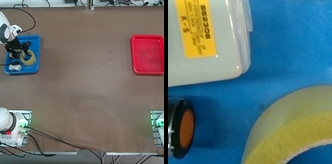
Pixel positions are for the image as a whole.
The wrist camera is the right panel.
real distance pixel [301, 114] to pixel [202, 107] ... 7.3 cm
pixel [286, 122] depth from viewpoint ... 15.8 cm
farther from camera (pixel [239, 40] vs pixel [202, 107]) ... pixel [202, 107]
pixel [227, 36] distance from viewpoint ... 14.5 cm
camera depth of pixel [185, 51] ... 14.8 cm
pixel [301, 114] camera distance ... 16.0 cm
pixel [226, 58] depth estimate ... 14.7 cm
